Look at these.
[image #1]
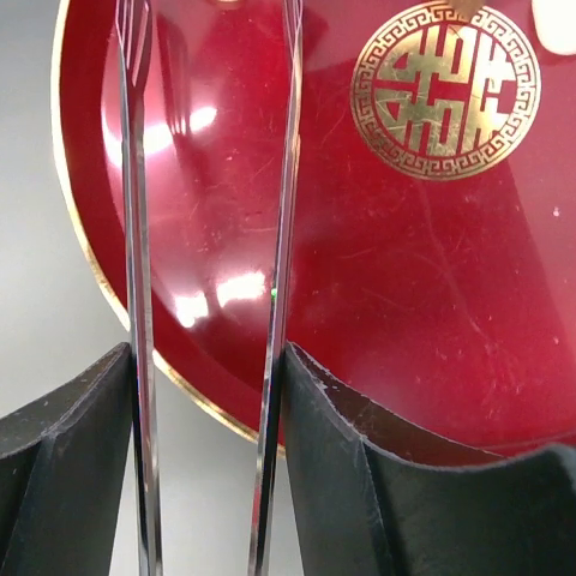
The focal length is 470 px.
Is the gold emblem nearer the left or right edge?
Right.
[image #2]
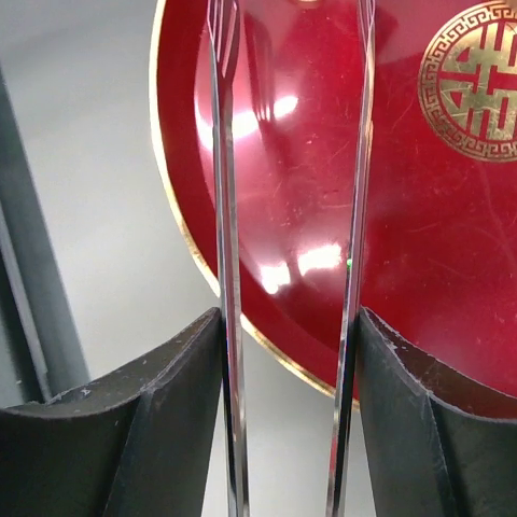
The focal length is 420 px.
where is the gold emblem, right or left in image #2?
Right.
